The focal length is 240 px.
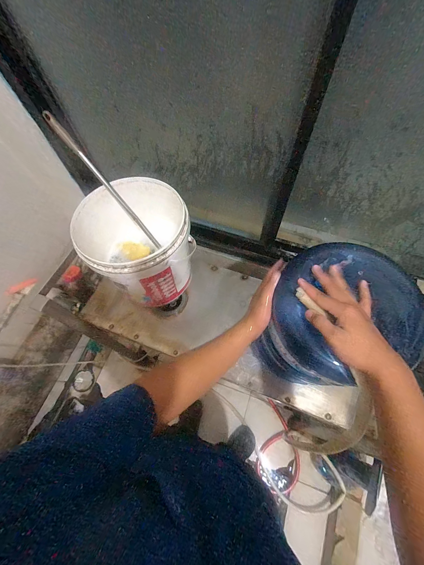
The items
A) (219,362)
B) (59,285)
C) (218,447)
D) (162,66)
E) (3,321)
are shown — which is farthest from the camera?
(218,447)

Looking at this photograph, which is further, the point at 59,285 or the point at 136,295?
the point at 59,285

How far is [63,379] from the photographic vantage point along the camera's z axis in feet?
4.269

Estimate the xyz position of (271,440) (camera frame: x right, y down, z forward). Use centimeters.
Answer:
(30.5, 80.7, 122.1)

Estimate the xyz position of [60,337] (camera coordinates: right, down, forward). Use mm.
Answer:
(-744, 269, 1176)

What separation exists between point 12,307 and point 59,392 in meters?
0.655

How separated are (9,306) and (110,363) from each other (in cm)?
64.7

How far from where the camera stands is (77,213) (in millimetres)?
638

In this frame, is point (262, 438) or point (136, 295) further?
point (262, 438)

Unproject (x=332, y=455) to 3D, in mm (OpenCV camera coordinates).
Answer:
(568, 819, 1132)

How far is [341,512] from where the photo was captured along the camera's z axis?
104.3cm

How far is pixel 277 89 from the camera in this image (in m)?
0.490

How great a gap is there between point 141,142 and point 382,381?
763mm

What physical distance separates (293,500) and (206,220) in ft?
4.351

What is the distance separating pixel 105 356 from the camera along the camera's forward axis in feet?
4.514

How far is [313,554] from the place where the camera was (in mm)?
1029

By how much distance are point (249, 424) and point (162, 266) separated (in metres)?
1.065

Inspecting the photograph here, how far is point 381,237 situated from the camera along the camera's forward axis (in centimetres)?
66.3

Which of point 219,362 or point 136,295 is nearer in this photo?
point 219,362

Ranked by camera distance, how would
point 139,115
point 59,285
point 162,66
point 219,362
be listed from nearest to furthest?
1. point 219,362
2. point 162,66
3. point 139,115
4. point 59,285

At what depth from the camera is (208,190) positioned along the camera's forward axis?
2.339 feet

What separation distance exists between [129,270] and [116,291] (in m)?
0.353

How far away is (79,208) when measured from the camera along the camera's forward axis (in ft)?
2.120
